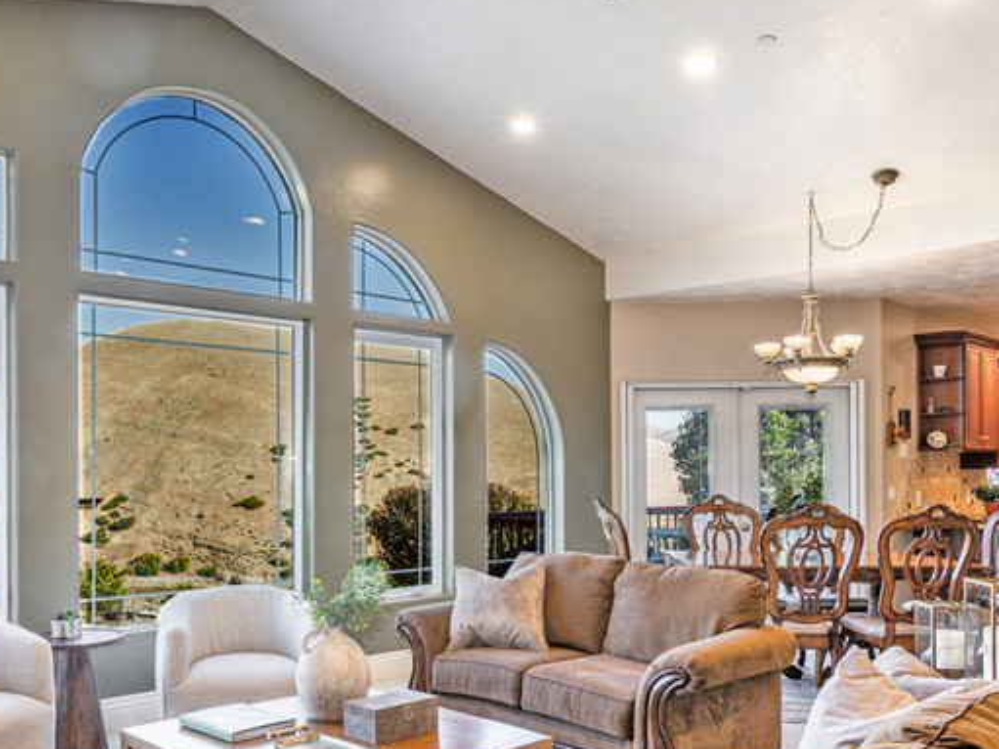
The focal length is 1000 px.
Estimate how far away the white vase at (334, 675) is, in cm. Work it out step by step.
Edge pixels: (333, 627), (333, 722)
True size ≈ 31.0 cm
Size in pixels = 722 - 627 = 95 px
Depth = focal length × true size / size in pixels = 1000 × 31.0 / 95 = 326.3 cm
